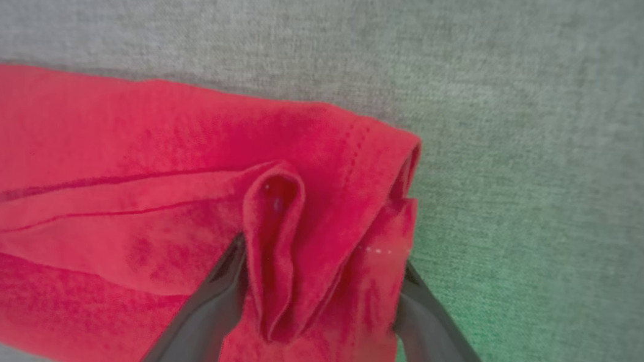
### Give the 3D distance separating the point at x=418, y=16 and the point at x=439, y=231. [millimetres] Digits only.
62

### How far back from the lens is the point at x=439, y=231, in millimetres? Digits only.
90

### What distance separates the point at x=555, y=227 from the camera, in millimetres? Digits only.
85

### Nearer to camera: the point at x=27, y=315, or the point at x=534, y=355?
point at x=534, y=355

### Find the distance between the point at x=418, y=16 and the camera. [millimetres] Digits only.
86

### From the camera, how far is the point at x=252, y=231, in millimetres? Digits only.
87

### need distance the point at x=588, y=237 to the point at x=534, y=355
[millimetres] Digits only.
39

